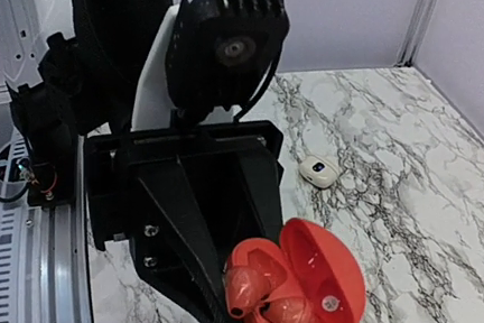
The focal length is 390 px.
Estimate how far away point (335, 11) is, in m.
0.765
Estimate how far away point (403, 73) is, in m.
0.824
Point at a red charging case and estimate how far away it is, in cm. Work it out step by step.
Position in the image: (315, 268)
Edges: (244, 315), (357, 263)
Span in pixels = √((357 − 244)² + (315 − 263)²) = 124 px
Physical span ≈ 4.3 cm
Distance = focal length × physical span / span in pixels = 390 × 4.3 / 124 = 13.5 cm
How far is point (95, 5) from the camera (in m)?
0.186
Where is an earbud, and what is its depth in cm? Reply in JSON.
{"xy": [248, 287], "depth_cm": 12.1}
